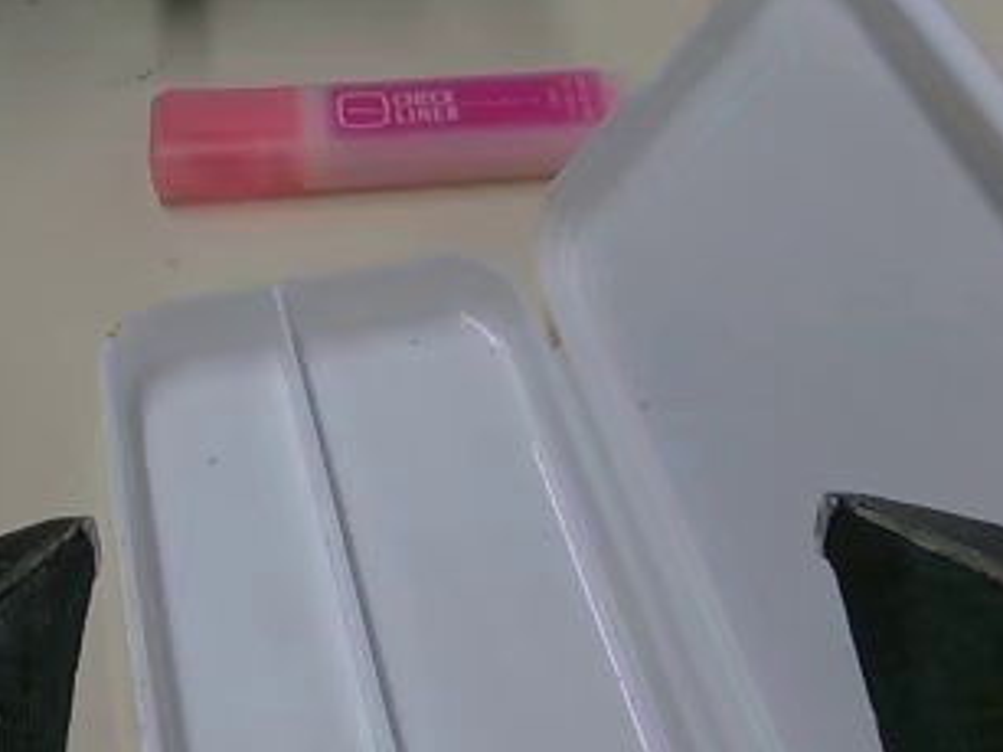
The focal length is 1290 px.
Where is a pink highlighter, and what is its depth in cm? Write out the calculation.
Position in the image: (230, 145)
Edge pixels: (384, 82), (389, 184)
Span in pixels = √((389 − 384)² + (184 − 82)²) = 102 px
True span ≈ 2.4 cm
Distance from the camera = focal length × true span ÷ span in pixels = 1290 × 2.4 ÷ 102 = 30.4 cm
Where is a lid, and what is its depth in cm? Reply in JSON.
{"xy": [831, 276], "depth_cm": 20.2}
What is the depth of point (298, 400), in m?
0.261
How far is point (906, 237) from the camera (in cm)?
18.9
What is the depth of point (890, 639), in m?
0.094
